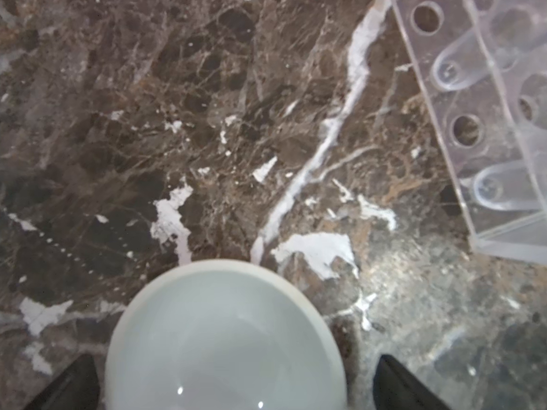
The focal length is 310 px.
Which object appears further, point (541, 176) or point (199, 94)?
point (199, 94)

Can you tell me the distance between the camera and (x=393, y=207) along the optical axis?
115mm

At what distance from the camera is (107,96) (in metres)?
0.104

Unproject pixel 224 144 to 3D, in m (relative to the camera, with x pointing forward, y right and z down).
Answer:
(0.109, -0.018, -0.020)

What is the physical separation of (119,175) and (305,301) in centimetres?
7.4

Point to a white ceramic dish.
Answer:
(226, 369)

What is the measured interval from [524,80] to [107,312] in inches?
5.38

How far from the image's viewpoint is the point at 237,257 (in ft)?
0.356

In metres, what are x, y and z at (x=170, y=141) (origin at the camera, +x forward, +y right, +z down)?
(0.107, -0.037, -0.021)

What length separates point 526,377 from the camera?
0.391ft

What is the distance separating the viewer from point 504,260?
0.120 meters

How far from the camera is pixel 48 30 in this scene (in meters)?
0.102

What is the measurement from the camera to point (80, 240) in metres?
0.103

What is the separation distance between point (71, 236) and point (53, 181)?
1.9 cm

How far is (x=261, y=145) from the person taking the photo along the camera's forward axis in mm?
110

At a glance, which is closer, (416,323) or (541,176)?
(541,176)
